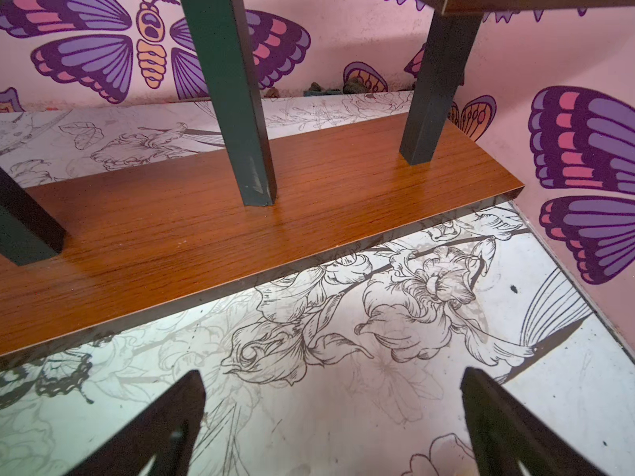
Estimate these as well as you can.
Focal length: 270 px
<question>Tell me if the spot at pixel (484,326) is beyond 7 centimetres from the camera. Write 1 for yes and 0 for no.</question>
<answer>1</answer>
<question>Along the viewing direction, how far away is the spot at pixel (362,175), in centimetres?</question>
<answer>The camera is 25.3 centimetres from the spot at pixel (362,175).</answer>
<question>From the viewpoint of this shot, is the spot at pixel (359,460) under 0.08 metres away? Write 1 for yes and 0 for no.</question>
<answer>0</answer>
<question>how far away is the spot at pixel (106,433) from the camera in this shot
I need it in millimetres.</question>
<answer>153 millimetres.</answer>
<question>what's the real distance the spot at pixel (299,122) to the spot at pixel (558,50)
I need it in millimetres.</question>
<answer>274 millimetres</answer>
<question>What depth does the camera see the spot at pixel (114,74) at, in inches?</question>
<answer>Looks like 14.5 inches.</answer>
